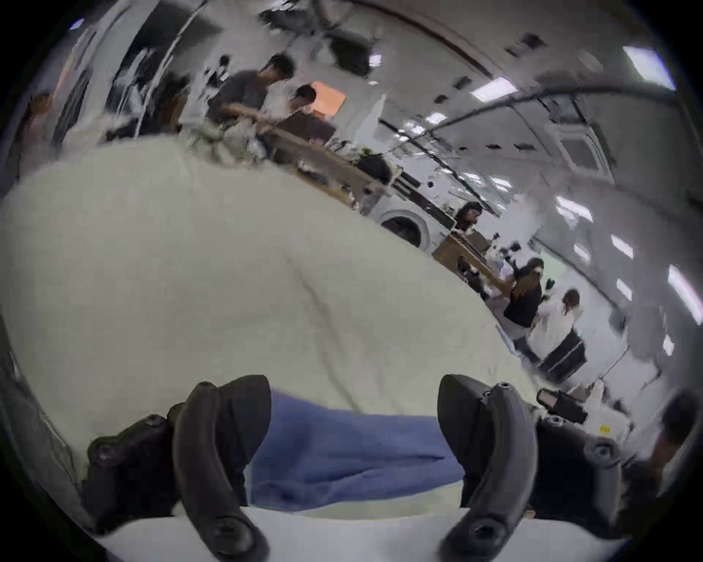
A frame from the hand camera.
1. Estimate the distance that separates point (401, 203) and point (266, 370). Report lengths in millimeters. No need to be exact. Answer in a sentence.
A straight line from point (401, 203) to point (266, 370) would be 1391 millimetres long.
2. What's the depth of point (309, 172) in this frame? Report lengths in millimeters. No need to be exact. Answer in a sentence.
From where the picture was taken, point (309, 172) is about 1795 millimetres away.
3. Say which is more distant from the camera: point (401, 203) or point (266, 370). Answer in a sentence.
From the camera's viewpoint, the farther of point (401, 203) and point (266, 370) is point (401, 203).
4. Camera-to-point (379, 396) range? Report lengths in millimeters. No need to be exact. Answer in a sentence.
Point (379, 396) has a depth from the camera of 247 millimetres.
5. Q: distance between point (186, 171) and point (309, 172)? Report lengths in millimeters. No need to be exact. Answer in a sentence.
A string stretched from point (186, 171) to point (309, 172) would measure 1611 millimetres.
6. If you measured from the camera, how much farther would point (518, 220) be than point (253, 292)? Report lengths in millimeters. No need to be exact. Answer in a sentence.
How much farther point (518, 220) is than point (253, 292) from the camera: 4674 millimetres.
